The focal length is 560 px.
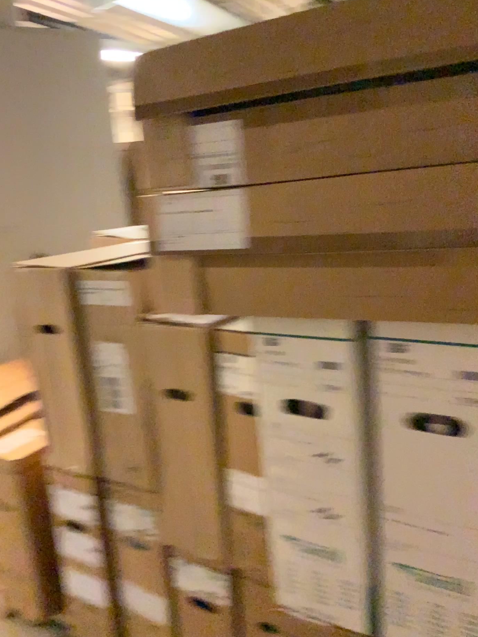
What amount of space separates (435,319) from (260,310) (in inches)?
11.0

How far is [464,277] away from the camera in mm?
745

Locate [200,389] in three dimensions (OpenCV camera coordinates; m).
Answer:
(-0.10, 0.18, 1.39)

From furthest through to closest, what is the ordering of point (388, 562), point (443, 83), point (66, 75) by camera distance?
1. point (66, 75)
2. point (388, 562)
3. point (443, 83)

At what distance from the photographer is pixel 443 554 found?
0.94 meters

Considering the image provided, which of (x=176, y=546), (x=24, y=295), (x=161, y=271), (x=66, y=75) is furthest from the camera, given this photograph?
(x=66, y=75)

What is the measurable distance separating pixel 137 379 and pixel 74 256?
0.42 metres

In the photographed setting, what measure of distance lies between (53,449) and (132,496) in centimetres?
42

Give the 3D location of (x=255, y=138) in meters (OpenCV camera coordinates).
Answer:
(0.03, -0.28, 0.86)

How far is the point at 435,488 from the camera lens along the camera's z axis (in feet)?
3.01

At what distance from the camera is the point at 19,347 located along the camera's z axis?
10.7ft

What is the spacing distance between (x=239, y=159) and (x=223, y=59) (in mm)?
148

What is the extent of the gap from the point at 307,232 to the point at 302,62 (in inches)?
9.5

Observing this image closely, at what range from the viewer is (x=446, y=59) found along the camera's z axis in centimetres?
71

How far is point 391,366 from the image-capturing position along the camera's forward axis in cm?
90

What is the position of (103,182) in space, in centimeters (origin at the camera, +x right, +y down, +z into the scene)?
(-89, -89, 364)

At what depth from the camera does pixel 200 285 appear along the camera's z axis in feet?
3.28

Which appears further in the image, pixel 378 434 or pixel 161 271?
pixel 161 271

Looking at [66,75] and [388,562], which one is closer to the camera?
[388,562]

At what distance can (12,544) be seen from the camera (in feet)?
6.78

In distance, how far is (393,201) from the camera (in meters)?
0.77

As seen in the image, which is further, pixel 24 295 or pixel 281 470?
pixel 24 295

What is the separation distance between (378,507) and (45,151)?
3.16m
